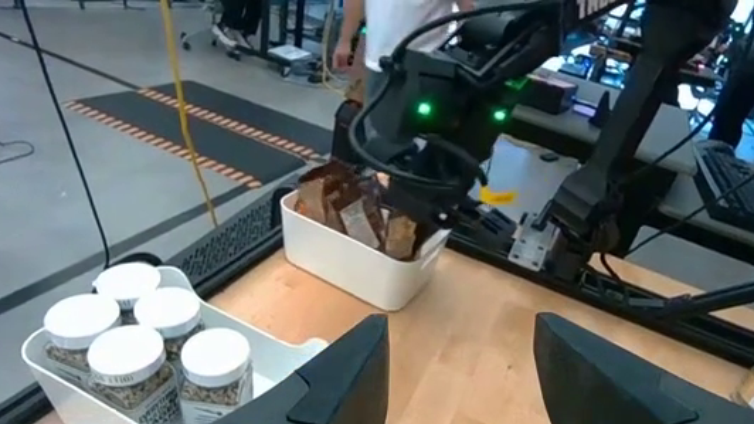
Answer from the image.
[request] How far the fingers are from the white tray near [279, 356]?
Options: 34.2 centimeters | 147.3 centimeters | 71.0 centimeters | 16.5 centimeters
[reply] 34.2 centimeters
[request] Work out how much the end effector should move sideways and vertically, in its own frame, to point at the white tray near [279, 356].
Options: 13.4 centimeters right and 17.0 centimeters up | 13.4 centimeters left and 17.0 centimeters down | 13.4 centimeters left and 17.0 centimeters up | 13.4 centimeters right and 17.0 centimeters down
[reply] 13.4 centimeters left and 17.0 centimeters down
